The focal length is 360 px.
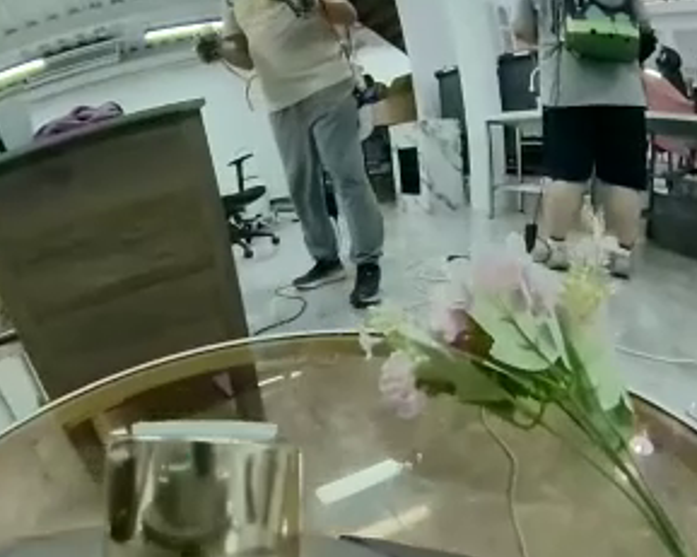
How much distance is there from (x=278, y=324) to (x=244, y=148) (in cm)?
456.7

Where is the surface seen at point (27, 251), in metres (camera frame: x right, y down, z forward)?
(-0.543, -0.076, 0.480)

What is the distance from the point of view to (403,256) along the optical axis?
2.198 metres

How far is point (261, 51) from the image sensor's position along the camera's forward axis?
1442mm

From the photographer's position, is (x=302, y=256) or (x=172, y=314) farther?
(x=302, y=256)

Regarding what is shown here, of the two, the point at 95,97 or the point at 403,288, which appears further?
the point at 95,97

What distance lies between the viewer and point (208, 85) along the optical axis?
15.839ft

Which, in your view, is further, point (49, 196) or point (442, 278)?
point (442, 278)

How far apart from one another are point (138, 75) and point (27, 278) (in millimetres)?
5165

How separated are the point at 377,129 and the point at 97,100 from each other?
3.569m

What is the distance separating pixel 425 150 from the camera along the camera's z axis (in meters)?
3.311

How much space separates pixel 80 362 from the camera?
0.562 meters

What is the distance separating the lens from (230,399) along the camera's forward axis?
32.5 centimetres

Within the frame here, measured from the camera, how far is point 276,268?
2.246 metres

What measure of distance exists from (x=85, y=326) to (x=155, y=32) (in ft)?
15.114

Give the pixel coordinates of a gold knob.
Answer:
[201,507]

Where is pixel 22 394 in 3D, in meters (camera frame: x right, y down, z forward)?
(-1.354, 0.453, 1.072)

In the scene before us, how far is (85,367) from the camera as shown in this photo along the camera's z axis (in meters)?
0.568
